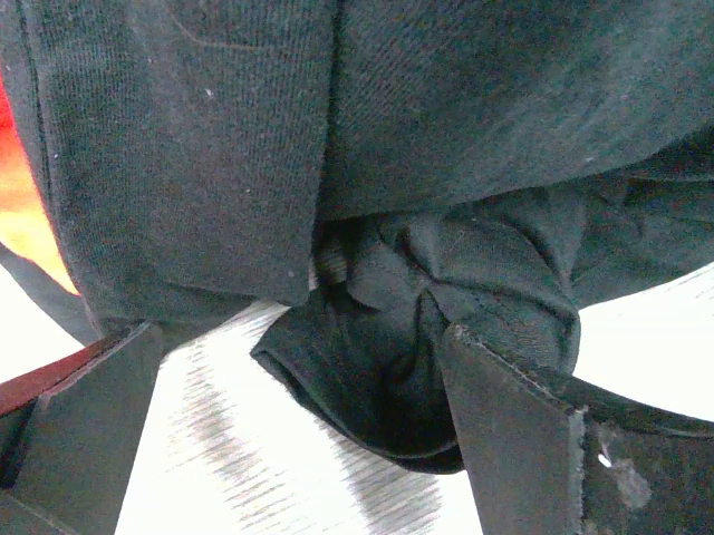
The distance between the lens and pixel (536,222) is 168 millimeters.
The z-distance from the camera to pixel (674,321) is 207 millimeters.
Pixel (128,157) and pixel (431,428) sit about 129 millimeters from each other.
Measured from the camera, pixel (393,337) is 171 millimeters away.
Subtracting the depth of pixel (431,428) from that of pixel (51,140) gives -89 millimeters.
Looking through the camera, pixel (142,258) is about 107 millimeters away.
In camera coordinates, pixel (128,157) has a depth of 82 millimeters.
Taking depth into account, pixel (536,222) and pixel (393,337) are 62 millimeters apart.
